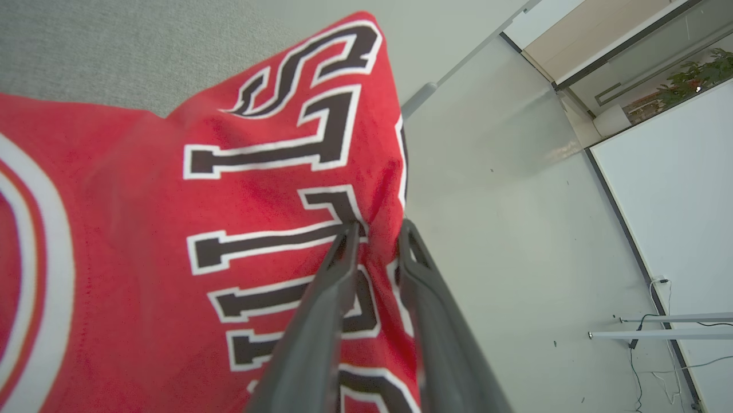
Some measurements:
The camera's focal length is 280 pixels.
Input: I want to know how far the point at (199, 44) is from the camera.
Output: 22.3 centimeters
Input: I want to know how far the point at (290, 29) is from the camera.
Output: 30.5 centimeters
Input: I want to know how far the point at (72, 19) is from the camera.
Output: 16.8 centimeters
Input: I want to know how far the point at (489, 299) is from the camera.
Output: 90.0 centimeters
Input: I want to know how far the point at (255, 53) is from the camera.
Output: 25.7 centimeters
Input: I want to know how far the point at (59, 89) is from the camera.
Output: 15.1 centimeters
